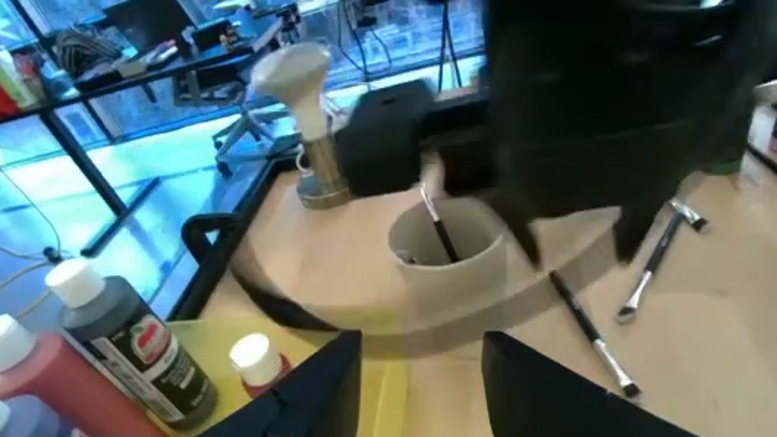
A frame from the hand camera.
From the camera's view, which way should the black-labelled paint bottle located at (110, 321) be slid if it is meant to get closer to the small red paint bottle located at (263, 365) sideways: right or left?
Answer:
Right
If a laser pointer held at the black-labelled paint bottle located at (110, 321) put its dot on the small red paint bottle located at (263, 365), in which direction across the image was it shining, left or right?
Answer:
Right
